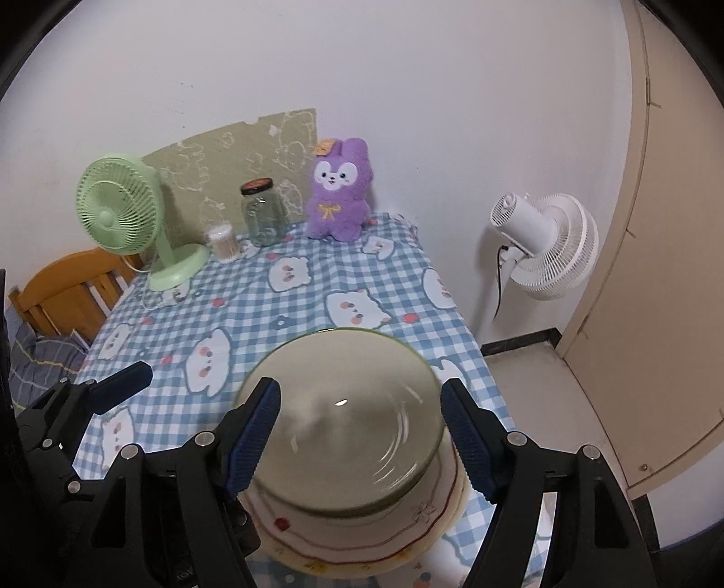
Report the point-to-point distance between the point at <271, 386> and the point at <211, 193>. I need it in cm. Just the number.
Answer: 63
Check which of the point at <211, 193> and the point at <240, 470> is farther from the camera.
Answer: point at <211, 193>
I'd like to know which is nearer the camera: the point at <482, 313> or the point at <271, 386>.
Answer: point at <271, 386>
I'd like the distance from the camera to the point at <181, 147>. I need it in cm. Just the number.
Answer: 46
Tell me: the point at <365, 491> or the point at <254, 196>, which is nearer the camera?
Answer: point at <365, 491>
